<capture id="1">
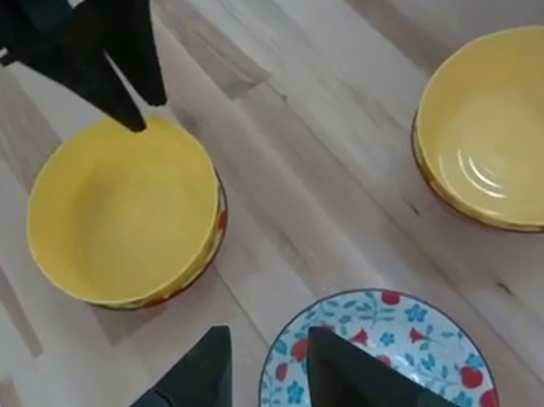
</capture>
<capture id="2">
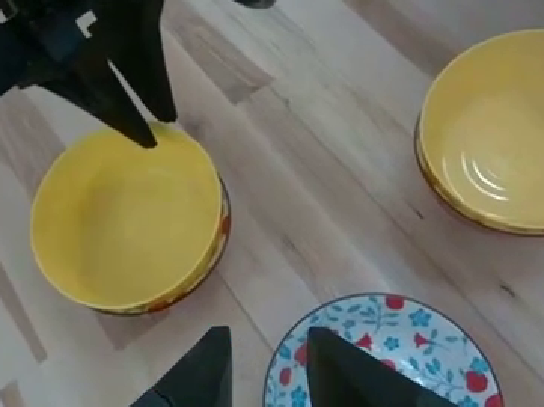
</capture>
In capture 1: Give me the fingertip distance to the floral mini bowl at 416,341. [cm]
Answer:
The fingertips are 20 centimetres from the floral mini bowl at 416,341.
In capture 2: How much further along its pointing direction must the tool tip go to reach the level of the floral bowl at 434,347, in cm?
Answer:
Around 15 centimetres forward.
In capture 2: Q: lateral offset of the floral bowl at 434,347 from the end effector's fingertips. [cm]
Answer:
Probably 11 centimetres to the right.
